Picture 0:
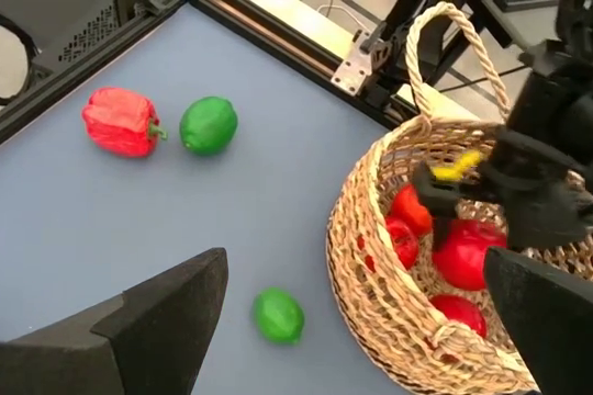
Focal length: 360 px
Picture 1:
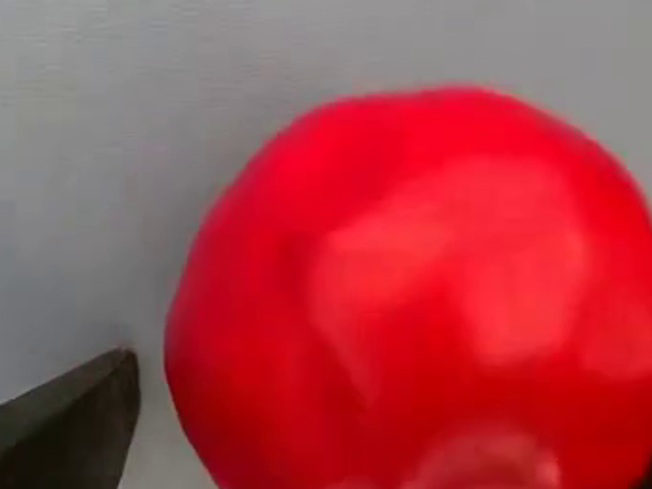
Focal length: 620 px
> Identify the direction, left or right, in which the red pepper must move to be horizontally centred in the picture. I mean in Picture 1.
left
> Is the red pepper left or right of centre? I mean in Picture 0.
left
